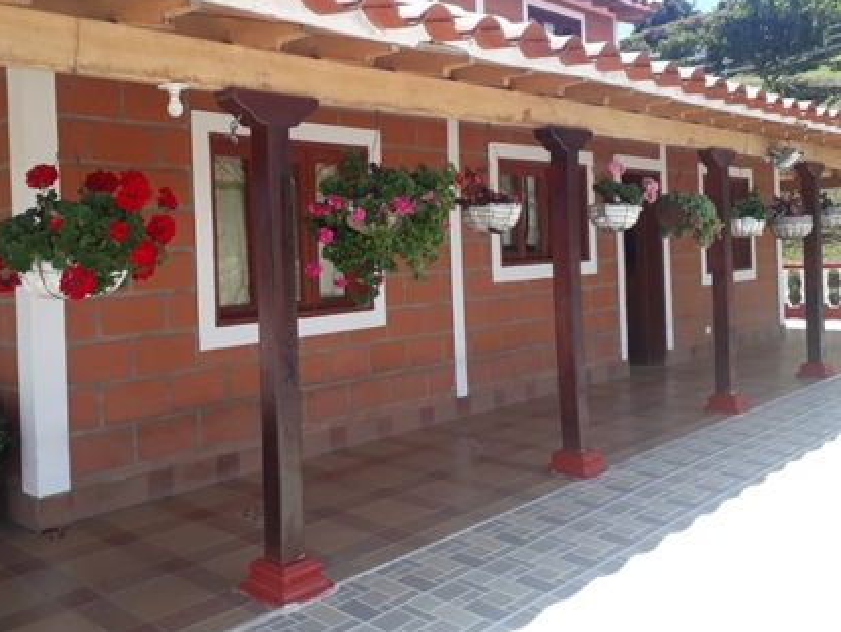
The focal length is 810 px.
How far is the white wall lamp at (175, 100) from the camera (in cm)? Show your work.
Edges: (173, 81), (173, 118)
True size ≈ 15.0 cm
Apparent size = 118 - 81 = 37 px
Distance from the camera = focal length × true size / apparent size = 810 × 15.0 / 37 = 328.4 cm
